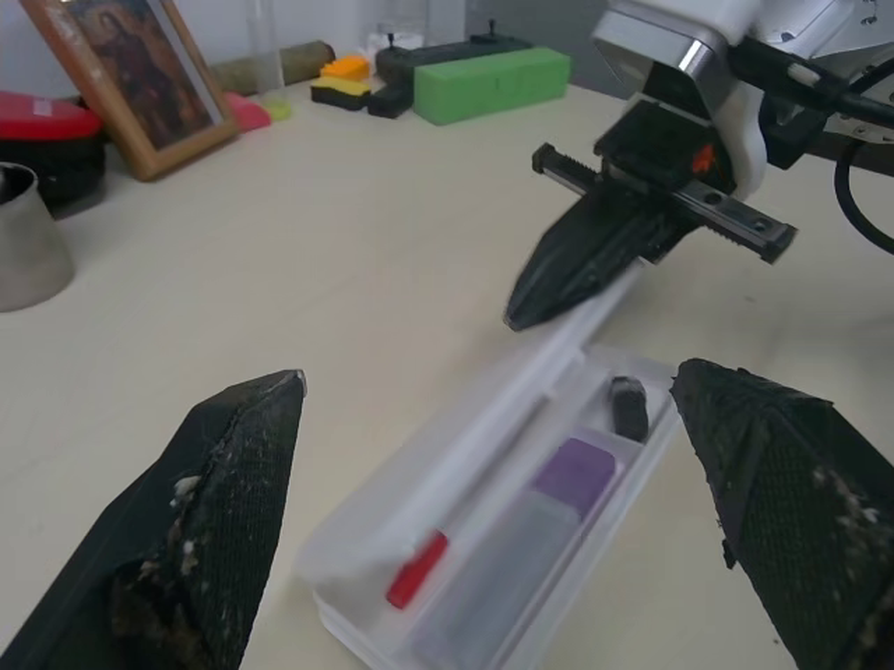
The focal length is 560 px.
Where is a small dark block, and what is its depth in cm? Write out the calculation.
Pixel: (629, 408)
Opposite edges: (626, 378), (631, 440)
Span in the image = √((631 - 626)² + (440 - 378)²) = 62 px
True span ≈ 3.1 cm
Distance from the camera = focal length · true span / span in the image = 560 · 3.1 / 62 = 28.0 cm
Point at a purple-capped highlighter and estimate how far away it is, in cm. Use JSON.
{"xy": [566, 473], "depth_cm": 25.9}
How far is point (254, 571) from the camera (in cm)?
7.5
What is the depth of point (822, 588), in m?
0.06
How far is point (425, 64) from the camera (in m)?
0.69
